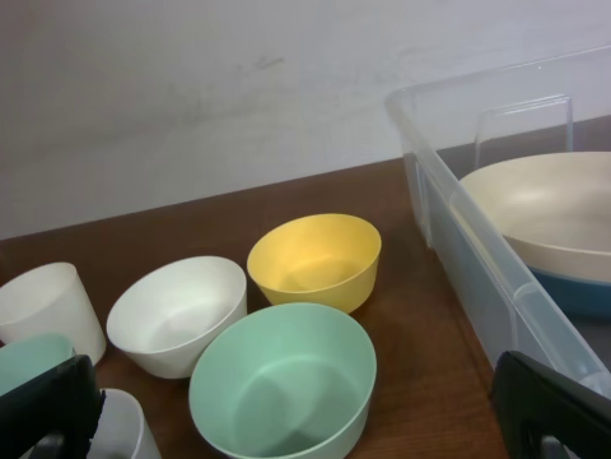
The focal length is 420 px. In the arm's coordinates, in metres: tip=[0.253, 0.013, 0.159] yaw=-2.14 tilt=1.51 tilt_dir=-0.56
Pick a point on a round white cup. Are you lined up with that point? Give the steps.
Round white cup: at (181, 305)
Spot straight below the gripper: below the picture
Offset right in the picture ~ -0.149 m
Offset up in the picture ~ 0.240 m
Picture right, in the arm's axes = (cos(yaw), sin(yaw)) = (cos(-2.14), sin(-2.14)) = (-0.539, -0.842)
Picture up, in the arm's axes = (-sin(yaw), cos(yaw)) = (0.842, -0.539)
Move = offset right * picture right + offset up * picture up = -0.149 * (-0.539, -0.842) + 0.240 * (0.842, -0.539) = (0.282, -0.004) m
New position = tip + move = (0.253, 0.013) + (0.282, -0.004) = (0.535, 0.009) m
Length of the move = sqrt(0.282**2 + (-0.004)**2) = 0.282 m
Lined up (within 0.02 m)? 0.282 >= 0.02, so no
